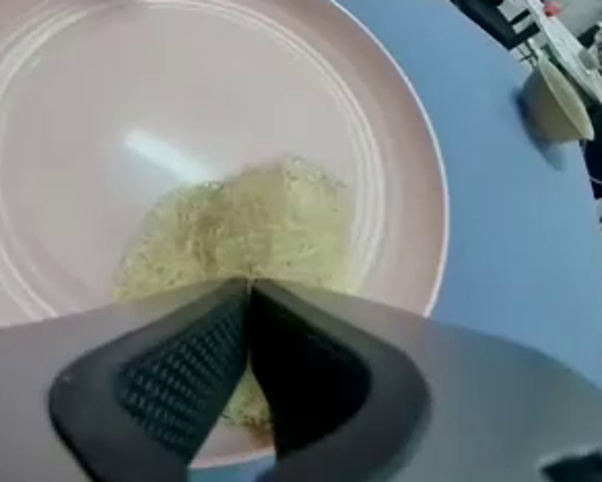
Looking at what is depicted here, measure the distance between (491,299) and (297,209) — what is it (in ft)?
0.561

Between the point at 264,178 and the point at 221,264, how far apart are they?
0.040 metres

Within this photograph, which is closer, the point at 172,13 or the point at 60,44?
the point at 60,44

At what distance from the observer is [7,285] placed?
0.315 ft

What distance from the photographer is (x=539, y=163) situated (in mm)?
303

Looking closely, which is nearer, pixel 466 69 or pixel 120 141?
pixel 120 141

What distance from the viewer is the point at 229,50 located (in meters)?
0.154

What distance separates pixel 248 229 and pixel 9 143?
0.115 metres

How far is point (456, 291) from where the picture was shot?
7.96 inches

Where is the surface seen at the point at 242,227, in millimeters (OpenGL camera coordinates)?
(-23, 5, -126)

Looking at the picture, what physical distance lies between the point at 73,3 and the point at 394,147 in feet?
0.657

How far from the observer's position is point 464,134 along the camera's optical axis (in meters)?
0.249

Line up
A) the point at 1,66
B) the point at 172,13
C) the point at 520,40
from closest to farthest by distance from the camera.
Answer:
1. the point at 1,66
2. the point at 172,13
3. the point at 520,40

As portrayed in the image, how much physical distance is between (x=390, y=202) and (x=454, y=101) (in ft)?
0.546

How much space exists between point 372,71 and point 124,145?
152mm

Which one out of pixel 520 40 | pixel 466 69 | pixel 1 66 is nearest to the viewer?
pixel 1 66

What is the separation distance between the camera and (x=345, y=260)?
13.8cm

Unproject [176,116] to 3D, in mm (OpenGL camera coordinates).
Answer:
(-63, 60, -138)

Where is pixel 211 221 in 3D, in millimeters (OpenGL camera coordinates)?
(-37, 7, -127)

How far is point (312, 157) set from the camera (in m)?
0.162

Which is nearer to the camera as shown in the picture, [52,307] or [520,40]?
[52,307]

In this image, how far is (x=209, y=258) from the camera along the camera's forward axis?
126 mm

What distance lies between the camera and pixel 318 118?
169 millimetres
